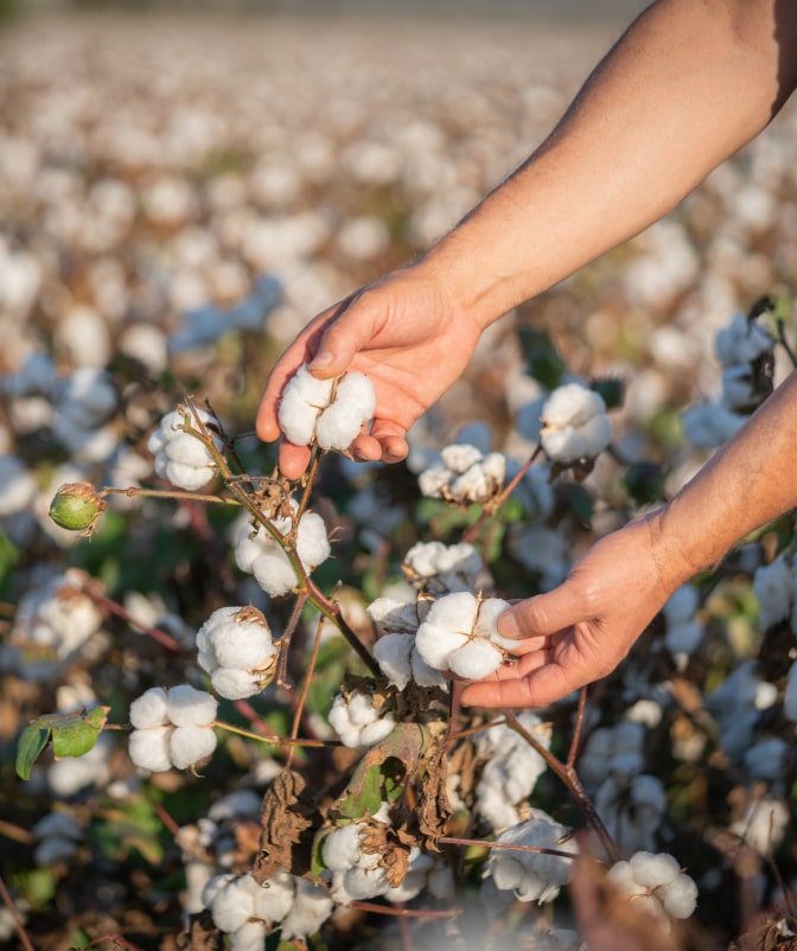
What's the camera depth reading for the brown dried leaf at pixel (x=286, y=828)? (Unit: centimetres) No need to be exact. Just the number.
=> 117
distance camera the cluster of cotton bolls at pixel (x=373, y=869)
(Unit: centimetres) No need to be exact. Just the number.
=> 115
How far into the scene is point (x=299, y=524), counting from the camera? (Unit: centimetres) No need to be exact. Just the number.
=> 116
What is the true 3D distance from the brown dried leaf at pixel (x=286, y=828) to the cluster of cotton bolls at pixel (x=373, y=869)? (Unit: centimetres) No need to be exact. Just the number.
=> 7
